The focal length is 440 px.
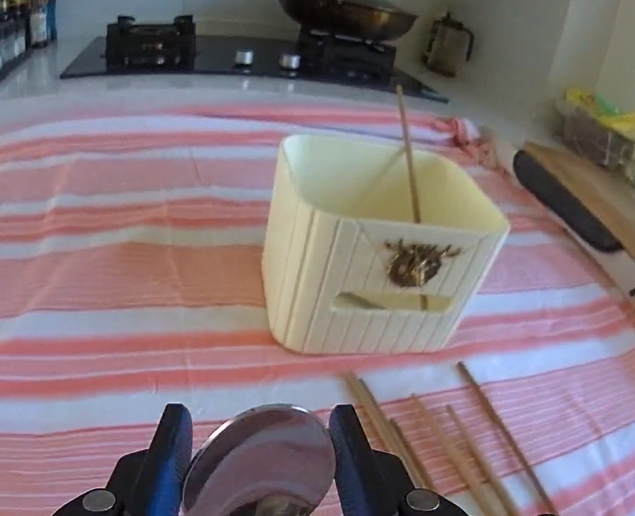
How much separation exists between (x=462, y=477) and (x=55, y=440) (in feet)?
0.906

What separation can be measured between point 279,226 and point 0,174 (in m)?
0.407

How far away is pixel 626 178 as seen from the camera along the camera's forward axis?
0.833 metres

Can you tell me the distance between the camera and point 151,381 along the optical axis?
0.278 metres

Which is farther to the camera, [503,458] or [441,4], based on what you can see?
[441,4]

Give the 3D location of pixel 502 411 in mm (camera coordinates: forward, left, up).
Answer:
(325, -156, -120)

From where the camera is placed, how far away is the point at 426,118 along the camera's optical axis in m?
0.743

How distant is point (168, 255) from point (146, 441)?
0.188 meters

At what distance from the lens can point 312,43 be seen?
3.022ft

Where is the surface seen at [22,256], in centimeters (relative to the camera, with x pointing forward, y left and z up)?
(34.6, 27.5, 0.8)

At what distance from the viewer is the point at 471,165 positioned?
0.732 m

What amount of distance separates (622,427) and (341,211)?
352 mm

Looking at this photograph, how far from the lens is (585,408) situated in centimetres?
34.7

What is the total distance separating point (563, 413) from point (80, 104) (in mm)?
723

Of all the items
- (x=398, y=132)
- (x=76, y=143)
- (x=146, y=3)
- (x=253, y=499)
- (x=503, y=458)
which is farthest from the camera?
(x=146, y=3)

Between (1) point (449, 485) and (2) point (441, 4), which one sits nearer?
(1) point (449, 485)

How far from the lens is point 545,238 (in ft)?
1.895

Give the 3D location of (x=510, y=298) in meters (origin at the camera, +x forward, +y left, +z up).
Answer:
(0.449, -0.213, -0.039)

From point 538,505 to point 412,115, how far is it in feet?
2.095

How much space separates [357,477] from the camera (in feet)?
0.266

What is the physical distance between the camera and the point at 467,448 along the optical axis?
0.289 meters

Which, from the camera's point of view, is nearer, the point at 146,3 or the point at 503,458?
the point at 503,458

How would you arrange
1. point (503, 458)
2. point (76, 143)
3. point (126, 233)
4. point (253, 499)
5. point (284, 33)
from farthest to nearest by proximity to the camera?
point (284, 33) > point (76, 143) > point (126, 233) > point (503, 458) > point (253, 499)
